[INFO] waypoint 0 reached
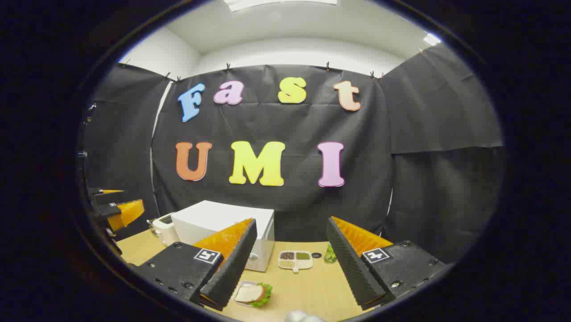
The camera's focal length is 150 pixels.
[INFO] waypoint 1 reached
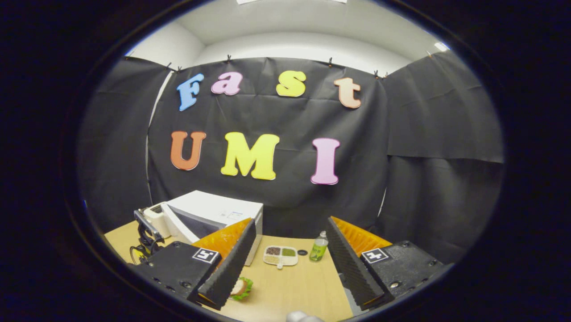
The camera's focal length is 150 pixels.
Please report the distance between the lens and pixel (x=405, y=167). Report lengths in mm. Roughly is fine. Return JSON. {"answer_mm": 619}
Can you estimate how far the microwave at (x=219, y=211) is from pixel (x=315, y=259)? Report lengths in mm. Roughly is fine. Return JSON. {"answer_mm": 484}
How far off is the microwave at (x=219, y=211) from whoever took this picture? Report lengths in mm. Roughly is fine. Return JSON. {"answer_mm": 528}
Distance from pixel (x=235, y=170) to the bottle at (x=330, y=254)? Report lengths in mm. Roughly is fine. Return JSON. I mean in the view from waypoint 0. {"answer_mm": 775}
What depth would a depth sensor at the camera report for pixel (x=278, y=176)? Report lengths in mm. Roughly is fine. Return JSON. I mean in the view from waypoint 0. {"answer_mm": 883}
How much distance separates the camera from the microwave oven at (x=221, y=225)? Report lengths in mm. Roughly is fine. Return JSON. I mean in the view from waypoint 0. {"answer_mm": 455}
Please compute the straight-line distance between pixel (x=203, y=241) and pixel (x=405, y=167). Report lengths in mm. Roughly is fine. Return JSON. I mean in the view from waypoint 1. {"answer_mm": 921}
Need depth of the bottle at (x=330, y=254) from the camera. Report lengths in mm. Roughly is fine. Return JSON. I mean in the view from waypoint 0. {"answer_mm": 470}
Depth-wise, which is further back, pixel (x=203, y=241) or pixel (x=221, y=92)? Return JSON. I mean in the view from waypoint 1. {"answer": "pixel (x=221, y=92)"}
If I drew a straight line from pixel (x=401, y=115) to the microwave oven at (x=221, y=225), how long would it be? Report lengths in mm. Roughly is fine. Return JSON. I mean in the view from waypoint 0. {"answer_mm": 1196}
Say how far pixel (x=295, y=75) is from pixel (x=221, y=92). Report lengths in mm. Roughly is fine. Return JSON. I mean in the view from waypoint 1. {"answer_mm": 547}
